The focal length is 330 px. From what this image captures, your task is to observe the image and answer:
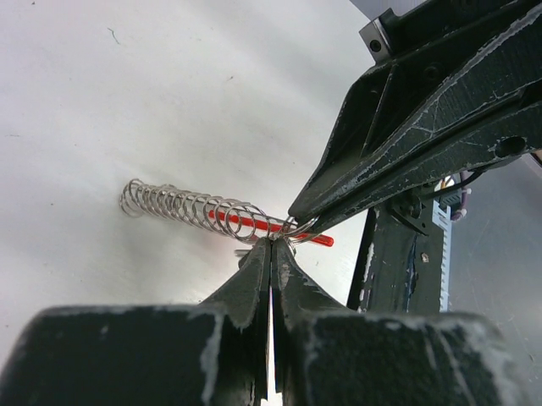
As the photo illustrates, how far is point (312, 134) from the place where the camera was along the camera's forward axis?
1.228 ft

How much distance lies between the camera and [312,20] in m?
0.458

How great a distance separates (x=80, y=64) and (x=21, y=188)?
11.3 centimetres

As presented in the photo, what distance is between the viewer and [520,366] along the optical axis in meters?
0.420

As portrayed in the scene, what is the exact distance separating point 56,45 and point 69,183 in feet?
0.388

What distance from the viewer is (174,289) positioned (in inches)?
9.37

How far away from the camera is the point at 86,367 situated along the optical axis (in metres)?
0.030

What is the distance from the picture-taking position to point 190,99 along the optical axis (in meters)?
0.304

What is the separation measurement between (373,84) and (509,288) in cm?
46.3

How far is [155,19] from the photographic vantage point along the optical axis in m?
0.316

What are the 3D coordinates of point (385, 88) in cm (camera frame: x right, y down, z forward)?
(4.7, -4.9, 14.0)

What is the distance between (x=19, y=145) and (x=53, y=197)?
42mm

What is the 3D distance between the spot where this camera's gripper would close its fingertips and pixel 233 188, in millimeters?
153

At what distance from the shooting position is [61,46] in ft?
0.846

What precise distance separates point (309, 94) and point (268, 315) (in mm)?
357

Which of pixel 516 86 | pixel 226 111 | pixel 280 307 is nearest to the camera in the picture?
pixel 280 307

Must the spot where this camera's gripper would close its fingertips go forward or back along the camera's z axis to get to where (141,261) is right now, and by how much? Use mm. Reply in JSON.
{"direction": "forward", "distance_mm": 84}

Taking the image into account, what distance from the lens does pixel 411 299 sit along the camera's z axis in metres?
0.356

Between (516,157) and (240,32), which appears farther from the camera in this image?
(240,32)

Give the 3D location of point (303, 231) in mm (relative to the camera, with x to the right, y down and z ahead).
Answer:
(11, 12, 133)

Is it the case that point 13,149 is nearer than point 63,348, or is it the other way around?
point 63,348

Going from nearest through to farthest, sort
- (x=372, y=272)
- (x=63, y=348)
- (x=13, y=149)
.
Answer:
(x=63, y=348) < (x=13, y=149) < (x=372, y=272)

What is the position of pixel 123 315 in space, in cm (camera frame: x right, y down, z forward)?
(-1.6, 1.2, 3.3)

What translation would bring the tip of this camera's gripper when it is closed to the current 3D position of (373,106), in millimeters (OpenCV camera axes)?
(49, -65, 7)

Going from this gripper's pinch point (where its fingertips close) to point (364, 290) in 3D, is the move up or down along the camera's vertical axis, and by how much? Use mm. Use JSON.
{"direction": "down", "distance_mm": 69}

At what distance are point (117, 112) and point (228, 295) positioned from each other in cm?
23.3

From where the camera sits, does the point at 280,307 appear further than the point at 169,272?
No
